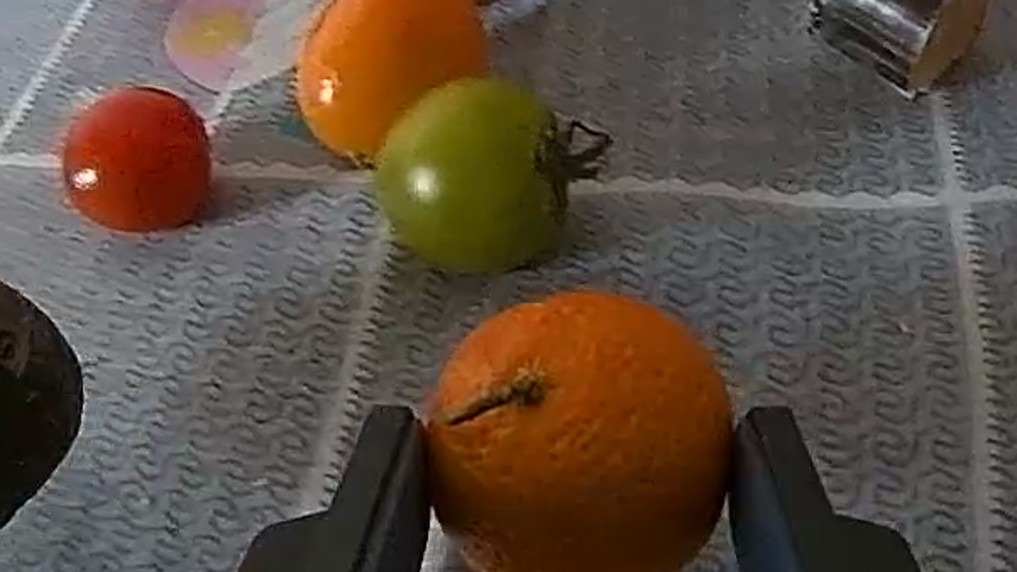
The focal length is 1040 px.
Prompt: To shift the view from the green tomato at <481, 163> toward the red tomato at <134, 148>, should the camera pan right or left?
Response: left

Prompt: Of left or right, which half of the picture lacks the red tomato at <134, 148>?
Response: right

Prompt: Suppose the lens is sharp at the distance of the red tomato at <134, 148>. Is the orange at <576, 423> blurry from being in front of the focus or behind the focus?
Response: in front of the focus

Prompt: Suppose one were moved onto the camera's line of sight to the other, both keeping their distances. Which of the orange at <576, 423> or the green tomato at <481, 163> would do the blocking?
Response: the orange

